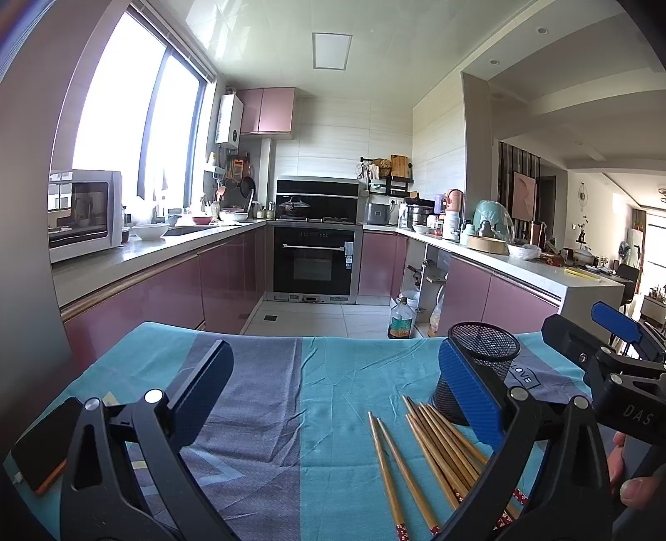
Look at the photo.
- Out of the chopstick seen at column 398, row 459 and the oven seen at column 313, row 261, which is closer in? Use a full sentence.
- Between the chopstick seen at column 398, row 459 and the oven seen at column 313, row 261, the one more in the foreground is the chopstick.
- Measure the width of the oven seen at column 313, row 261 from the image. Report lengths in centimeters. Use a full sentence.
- Edge to edge, the oven seen at column 313, row 261 spans 89.1 cm.
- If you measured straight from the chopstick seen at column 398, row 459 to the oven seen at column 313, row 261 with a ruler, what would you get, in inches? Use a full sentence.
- The 3D distance between the chopstick seen at column 398, row 459 and the oven seen at column 313, row 261 comes to 89.8 in.
